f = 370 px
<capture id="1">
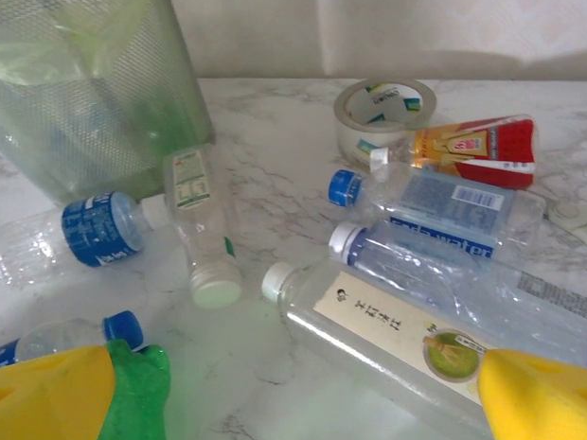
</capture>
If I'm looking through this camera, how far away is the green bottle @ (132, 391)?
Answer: About 22.9 cm
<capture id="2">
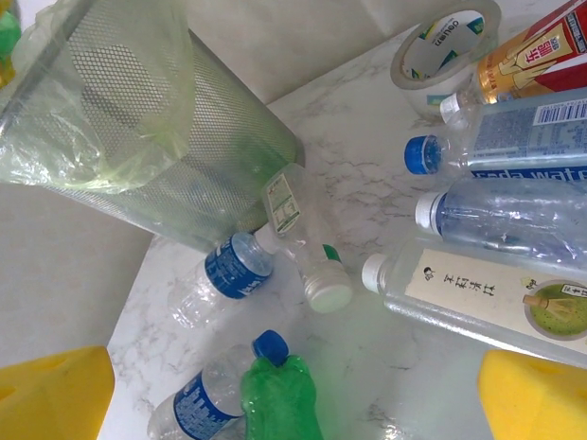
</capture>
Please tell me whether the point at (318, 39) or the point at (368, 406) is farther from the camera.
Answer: The point at (318, 39)
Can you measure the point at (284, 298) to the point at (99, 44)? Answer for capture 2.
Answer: About 28.1 cm
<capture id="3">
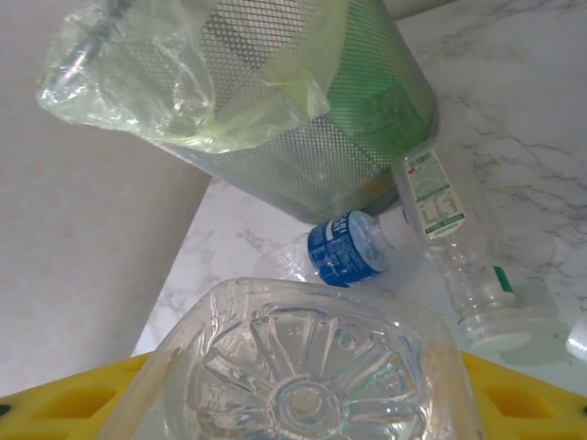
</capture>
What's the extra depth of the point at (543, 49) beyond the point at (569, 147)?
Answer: About 4.8 cm
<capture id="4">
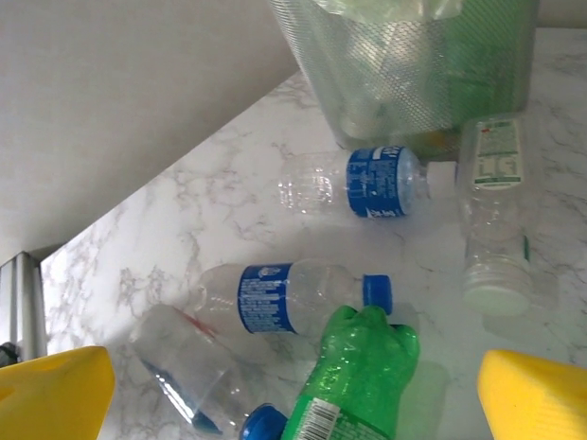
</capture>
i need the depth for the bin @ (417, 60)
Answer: About 28.9 cm
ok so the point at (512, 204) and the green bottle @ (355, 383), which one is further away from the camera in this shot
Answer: The point at (512, 204)
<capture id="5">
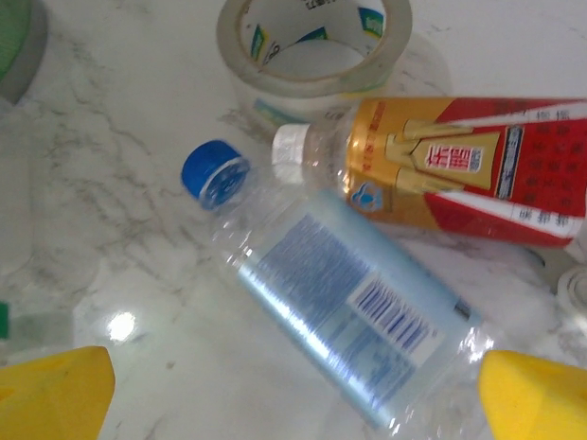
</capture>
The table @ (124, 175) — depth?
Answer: About 22.8 cm
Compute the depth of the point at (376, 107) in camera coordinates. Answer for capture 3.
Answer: About 29.7 cm
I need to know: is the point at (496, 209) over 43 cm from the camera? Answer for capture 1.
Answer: No
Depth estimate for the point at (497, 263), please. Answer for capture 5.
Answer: About 18.6 cm
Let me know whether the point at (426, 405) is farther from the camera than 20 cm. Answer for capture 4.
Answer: Yes
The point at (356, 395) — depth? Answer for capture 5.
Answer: About 12.7 cm
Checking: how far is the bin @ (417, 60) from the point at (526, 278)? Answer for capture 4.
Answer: About 17.7 cm
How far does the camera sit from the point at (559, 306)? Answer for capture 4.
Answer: About 24.5 cm
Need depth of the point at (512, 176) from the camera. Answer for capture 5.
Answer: About 13.6 cm
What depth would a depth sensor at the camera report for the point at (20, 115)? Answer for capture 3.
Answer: About 52.2 cm
